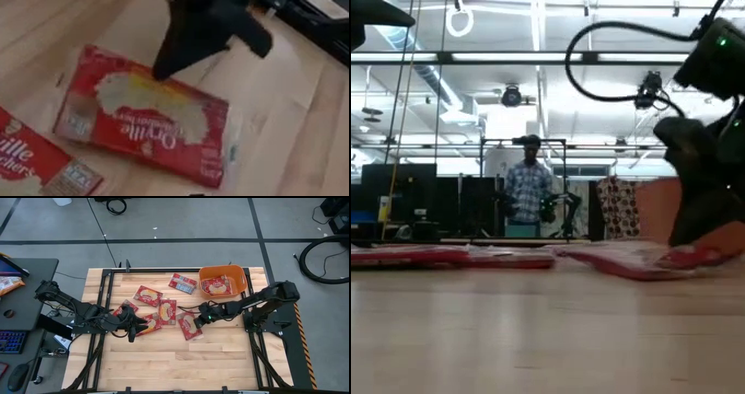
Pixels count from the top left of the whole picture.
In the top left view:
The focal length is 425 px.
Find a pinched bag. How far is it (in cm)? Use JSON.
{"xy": [145, 114], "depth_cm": 40.6}
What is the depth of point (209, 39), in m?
0.414
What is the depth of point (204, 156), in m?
0.416
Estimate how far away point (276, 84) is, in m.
0.570
